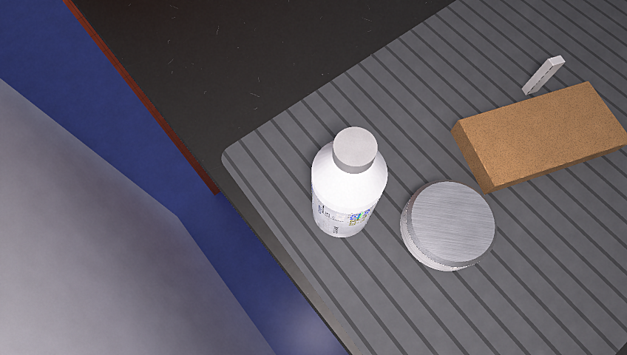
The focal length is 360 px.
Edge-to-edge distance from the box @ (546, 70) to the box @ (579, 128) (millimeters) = 16
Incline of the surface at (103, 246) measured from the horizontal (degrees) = 90
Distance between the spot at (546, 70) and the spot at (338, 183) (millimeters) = 291
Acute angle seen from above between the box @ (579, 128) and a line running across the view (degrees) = 18
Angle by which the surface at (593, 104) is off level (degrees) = 0
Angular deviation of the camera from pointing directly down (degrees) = 22
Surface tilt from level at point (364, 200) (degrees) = 61
